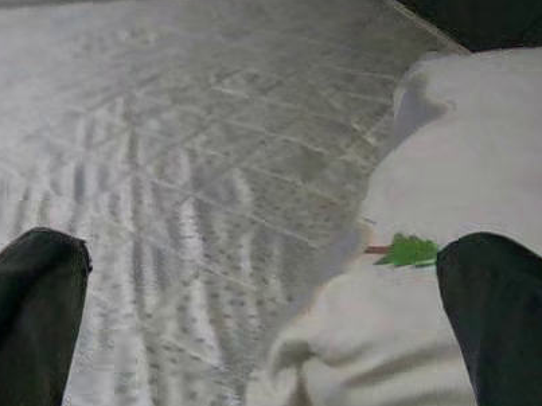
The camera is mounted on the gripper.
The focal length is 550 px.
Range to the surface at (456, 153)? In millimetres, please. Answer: around 474 mm
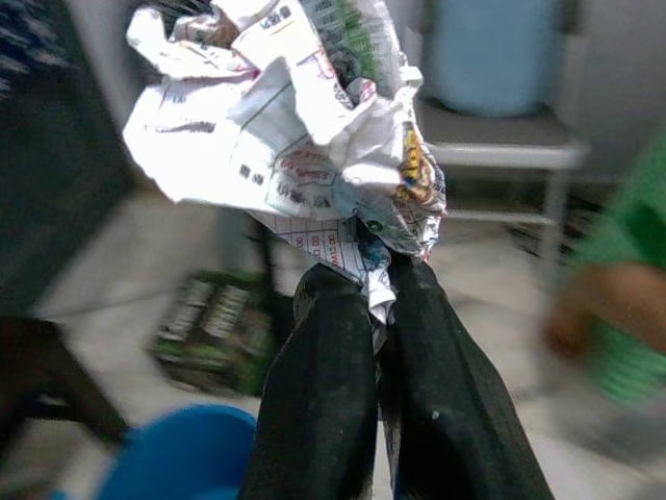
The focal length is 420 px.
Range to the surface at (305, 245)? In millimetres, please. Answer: around 76 mm
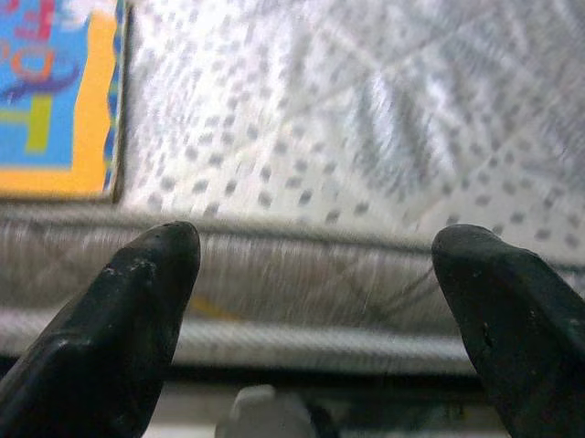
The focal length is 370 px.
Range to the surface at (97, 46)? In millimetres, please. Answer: around 222 mm
